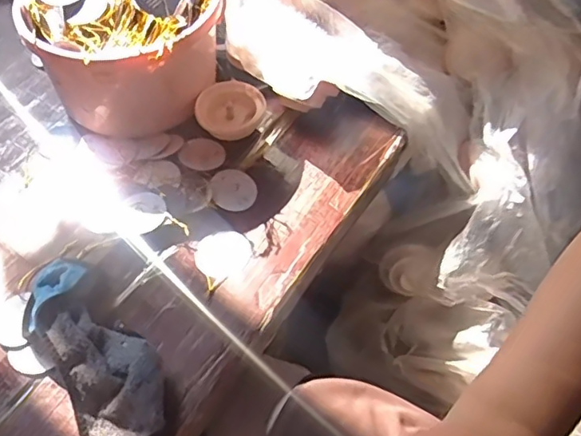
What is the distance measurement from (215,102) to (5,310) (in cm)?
31.5

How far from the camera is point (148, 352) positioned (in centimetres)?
43.6

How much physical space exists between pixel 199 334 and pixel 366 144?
0.959ft

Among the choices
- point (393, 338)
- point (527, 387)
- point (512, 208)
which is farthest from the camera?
point (393, 338)

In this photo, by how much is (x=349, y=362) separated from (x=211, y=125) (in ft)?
1.216

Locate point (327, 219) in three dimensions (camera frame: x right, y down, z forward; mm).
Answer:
(35, 0, 564)

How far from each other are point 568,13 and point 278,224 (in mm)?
359

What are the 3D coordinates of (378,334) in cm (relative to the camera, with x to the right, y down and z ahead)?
(11.3, 15.3, 74.4)

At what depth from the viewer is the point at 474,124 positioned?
0.671m

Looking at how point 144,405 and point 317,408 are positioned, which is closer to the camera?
point 144,405

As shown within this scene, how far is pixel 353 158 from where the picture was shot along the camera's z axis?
2.023ft

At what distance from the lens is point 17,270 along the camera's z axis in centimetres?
51.3

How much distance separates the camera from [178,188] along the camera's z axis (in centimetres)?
55.8

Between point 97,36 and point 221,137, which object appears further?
point 221,137

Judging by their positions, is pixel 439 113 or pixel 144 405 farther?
pixel 439 113

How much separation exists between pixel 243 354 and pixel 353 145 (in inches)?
10.87

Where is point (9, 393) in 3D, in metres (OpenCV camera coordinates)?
(-0.243, 0.150, 0.444)

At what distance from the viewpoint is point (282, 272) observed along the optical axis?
52.7cm

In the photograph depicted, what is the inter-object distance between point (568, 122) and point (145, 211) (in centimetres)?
46.7

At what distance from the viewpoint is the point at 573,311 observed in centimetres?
35.9

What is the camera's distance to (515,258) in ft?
2.115

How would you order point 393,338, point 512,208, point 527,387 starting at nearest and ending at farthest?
point 527,387 → point 512,208 → point 393,338

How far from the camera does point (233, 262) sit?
530 millimetres
